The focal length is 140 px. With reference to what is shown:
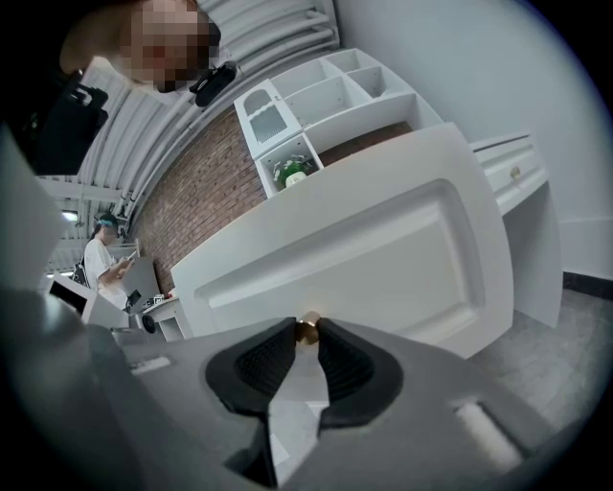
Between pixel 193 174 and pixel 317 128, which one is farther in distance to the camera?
pixel 193 174

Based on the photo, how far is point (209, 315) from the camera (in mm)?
142

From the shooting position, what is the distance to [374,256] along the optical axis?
0.109 metres

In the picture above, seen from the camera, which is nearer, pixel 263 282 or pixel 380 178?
pixel 380 178

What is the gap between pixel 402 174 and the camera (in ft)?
0.324

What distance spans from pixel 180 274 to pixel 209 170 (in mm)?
1514

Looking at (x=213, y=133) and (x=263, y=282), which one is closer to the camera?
(x=263, y=282)

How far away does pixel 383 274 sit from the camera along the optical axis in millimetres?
108

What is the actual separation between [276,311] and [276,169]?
2.412ft

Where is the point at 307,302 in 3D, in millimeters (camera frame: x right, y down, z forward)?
(0, 46, 119)

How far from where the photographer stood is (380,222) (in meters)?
0.109

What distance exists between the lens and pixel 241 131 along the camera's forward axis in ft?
3.479

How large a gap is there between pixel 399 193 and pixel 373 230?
0.038m

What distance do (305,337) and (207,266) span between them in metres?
0.121

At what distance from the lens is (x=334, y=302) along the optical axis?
0.115 metres

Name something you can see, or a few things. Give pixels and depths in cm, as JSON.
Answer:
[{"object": "knob", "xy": [306, 329], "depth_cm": 9.8}, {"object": "red brick wall", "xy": [201, 201], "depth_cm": 118.2}]

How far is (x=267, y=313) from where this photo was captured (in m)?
0.127

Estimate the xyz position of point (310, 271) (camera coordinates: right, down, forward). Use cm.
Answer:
(0.3, 2.0, 12.0)
